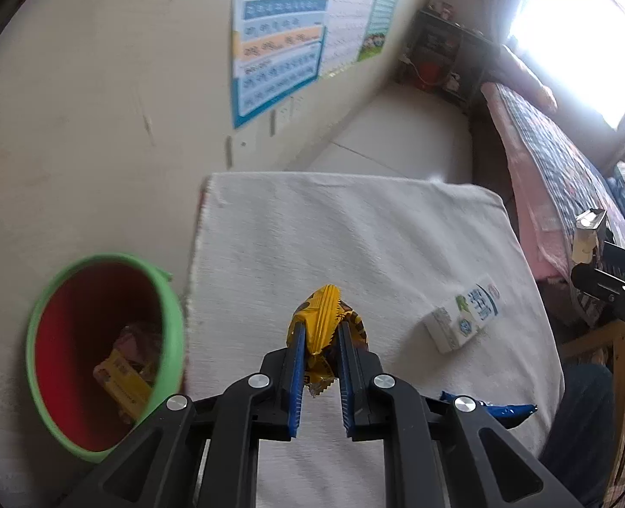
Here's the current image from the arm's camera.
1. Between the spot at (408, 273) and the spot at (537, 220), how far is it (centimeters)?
Approx. 46.7 centimetres.
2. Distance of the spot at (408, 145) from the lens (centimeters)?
Approx. 125.5 centimetres.
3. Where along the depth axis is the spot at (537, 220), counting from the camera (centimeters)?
Approx. 46.6 centimetres.
